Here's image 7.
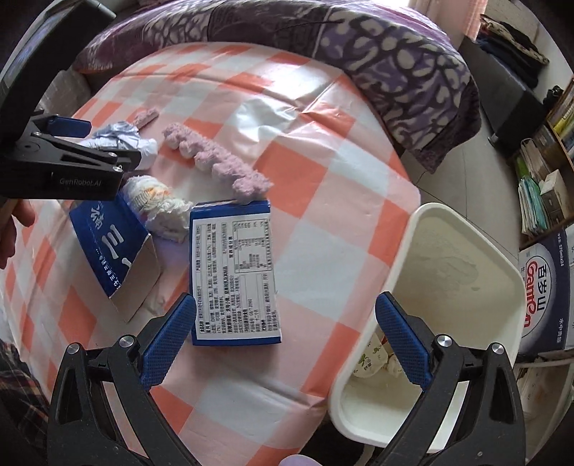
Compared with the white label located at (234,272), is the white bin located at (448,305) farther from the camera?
yes
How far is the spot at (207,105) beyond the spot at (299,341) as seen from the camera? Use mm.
73 mm
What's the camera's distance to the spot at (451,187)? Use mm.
517 mm
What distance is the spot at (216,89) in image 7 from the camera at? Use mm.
217 mm
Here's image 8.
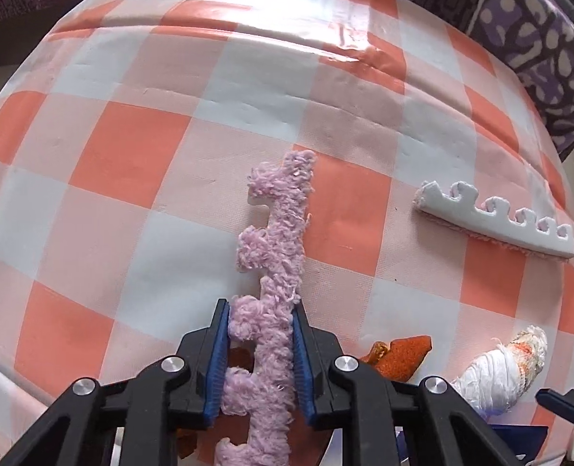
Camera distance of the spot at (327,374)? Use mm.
77 mm
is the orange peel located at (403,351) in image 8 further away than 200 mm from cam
no
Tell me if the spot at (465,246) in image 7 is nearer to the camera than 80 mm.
no
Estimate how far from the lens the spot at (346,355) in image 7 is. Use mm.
132 mm
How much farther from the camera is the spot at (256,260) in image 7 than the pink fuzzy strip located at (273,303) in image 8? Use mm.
28 mm
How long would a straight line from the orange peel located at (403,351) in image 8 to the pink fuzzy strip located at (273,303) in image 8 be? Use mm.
66 mm
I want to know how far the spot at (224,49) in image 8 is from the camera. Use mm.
151 mm
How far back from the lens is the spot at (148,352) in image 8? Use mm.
114 mm
